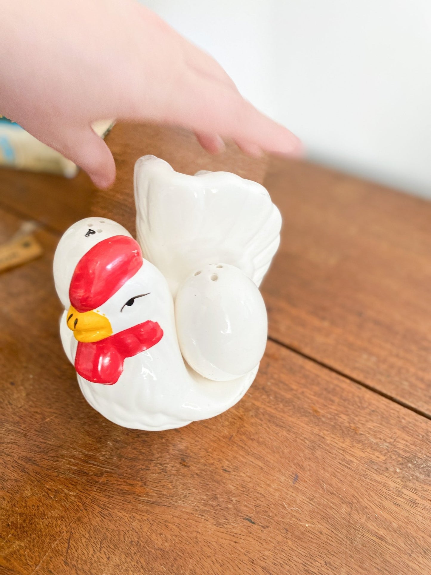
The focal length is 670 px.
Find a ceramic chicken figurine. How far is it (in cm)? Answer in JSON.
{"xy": [169, 298], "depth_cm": 33.6}
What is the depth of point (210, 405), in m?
0.358
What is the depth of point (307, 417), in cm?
39.8
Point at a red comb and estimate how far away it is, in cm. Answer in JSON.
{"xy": [104, 271], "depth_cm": 30.1}
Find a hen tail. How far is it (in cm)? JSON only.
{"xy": [203, 221], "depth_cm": 34.2}
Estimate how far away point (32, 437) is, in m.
0.373
